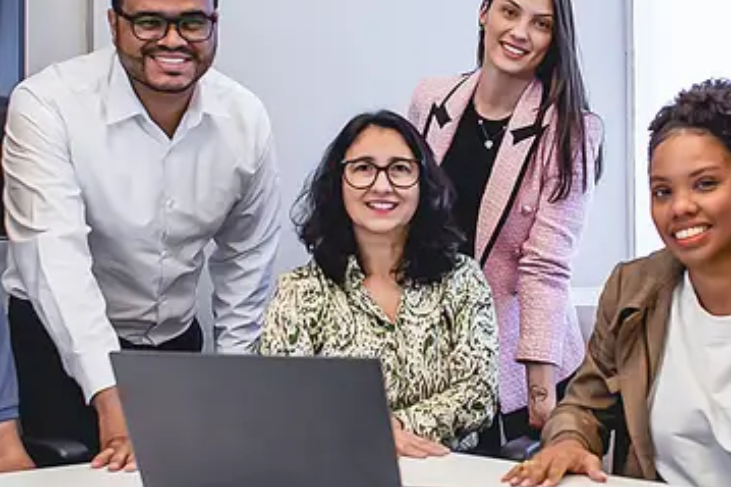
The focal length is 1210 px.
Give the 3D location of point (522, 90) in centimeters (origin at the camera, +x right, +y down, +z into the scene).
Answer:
(33, -33, 256)

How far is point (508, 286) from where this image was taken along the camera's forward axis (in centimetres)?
253

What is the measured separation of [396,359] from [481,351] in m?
0.15

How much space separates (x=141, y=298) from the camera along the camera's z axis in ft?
8.20

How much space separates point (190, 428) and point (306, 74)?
2126mm

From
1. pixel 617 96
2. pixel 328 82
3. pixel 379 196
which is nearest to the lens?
pixel 379 196

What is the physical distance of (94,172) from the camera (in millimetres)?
2353

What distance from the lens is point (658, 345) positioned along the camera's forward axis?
6.00 ft

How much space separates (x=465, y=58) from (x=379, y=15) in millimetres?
422

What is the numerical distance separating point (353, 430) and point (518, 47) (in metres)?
1.38

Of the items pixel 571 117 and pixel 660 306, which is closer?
pixel 660 306

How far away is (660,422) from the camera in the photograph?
1791 millimetres

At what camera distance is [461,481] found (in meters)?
1.57

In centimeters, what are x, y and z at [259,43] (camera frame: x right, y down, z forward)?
(-28, -53, 321)

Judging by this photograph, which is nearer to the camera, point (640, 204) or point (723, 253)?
point (723, 253)

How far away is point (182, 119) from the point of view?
245 cm

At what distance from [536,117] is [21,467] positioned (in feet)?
3.96

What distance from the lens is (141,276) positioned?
2.48 meters

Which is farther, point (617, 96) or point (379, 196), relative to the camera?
point (617, 96)

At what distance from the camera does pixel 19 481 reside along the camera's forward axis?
5.36ft

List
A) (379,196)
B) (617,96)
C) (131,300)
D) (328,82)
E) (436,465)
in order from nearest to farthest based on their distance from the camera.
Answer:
1. (436,465)
2. (379,196)
3. (131,300)
4. (328,82)
5. (617,96)

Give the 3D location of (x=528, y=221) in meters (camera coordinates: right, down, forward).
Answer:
(0.34, -0.05, 2.50)

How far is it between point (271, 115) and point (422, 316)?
4.18ft
